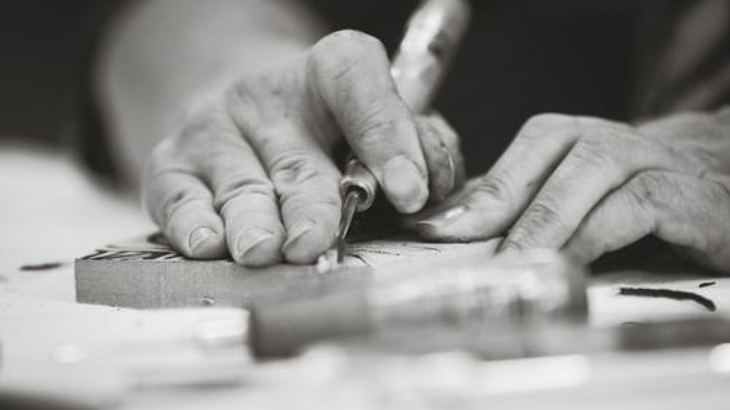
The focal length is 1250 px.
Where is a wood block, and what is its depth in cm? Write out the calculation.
Position in the image: (229, 279)
Edges: (78, 282), (492, 250)
Apparent span = √((492 - 78)² + (282 - 250)²) = 415 px
Actual span ≈ 13.0 cm
Distance from the camera = focal length · actual span / apparent span = 1250 · 13.0 / 415 = 39.2 cm
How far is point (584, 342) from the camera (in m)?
0.315
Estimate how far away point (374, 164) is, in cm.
40.9
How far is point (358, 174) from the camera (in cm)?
41.1
